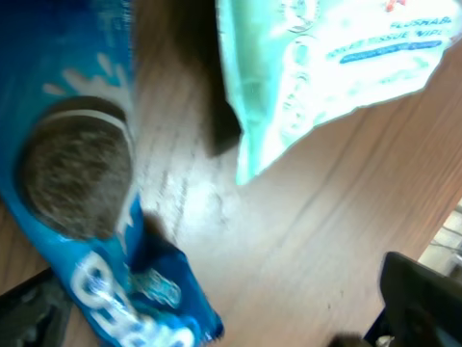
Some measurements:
As seen in the photo, from the blue packet near (13, 56) the gripper is off to the right.
the pale green packet near (323, 57) is the destination; in depth from the camera, the blue packet near (13, 56) goes farther
To sit at the horizontal centre of the frame, the pale green packet near (323, 57) should move left.
The vertical direction in the image that takes the gripper toward the blue packet near (13, 56) is up.
